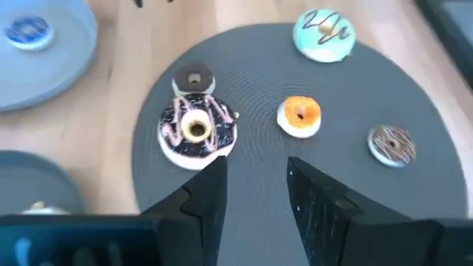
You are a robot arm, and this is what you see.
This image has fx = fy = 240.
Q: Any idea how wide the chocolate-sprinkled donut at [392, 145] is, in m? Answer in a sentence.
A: The width of the chocolate-sprinkled donut at [392, 145] is 0.048 m.
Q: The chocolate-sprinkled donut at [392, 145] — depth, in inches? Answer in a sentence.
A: Seen from the camera, the chocolate-sprinkled donut at [392, 145] lies at a depth of 10.3 in.
